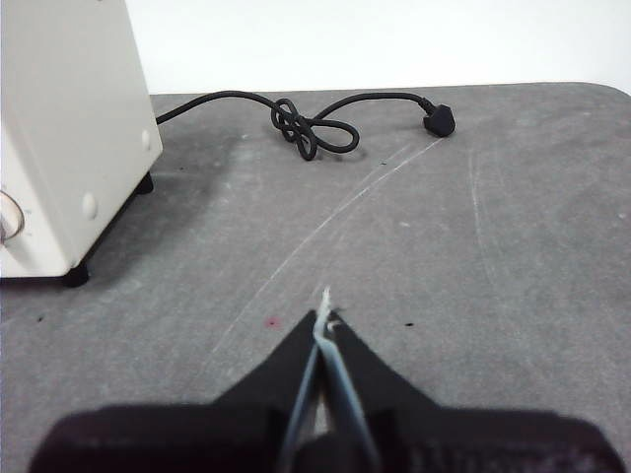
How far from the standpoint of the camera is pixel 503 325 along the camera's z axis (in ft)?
0.917

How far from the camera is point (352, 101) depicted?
20.05 inches

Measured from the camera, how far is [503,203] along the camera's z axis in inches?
15.86

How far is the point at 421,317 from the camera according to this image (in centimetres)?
28.8

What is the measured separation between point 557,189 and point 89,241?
0.401 metres

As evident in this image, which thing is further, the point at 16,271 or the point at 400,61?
the point at 400,61

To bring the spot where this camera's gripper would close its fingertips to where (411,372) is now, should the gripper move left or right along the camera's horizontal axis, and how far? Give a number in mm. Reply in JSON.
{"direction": "right", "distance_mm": 50}

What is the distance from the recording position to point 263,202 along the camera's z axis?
42.3cm

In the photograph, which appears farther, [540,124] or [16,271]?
[540,124]

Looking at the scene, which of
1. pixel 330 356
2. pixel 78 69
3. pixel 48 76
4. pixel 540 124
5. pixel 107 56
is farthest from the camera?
pixel 540 124

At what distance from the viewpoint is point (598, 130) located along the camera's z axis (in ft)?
1.746

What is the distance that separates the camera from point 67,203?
288 millimetres

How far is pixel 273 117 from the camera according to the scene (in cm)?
55.3

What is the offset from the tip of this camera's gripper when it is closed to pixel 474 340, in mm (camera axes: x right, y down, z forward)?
(92, 38, 137)

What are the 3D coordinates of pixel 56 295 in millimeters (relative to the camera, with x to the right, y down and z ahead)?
(-190, 43, 319)

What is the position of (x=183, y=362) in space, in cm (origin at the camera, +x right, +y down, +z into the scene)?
(-8.3, 7.6, 26.5)

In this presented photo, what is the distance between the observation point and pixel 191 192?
17.45 inches

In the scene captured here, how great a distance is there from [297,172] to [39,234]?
10.12 inches

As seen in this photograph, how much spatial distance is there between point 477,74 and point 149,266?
592mm

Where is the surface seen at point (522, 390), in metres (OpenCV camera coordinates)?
(0.107, 0.084, 0.241)

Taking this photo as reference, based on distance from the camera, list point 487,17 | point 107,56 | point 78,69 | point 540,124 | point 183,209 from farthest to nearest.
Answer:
point 487,17
point 540,124
point 183,209
point 107,56
point 78,69

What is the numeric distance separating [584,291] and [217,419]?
312 mm

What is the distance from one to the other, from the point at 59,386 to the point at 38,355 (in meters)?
0.034

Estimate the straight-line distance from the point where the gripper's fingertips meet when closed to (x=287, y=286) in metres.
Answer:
0.188

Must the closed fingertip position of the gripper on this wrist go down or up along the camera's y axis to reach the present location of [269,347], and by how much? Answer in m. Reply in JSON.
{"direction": "down", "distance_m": 0.043}

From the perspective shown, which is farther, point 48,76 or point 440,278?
point 440,278

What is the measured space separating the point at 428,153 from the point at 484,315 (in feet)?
0.856
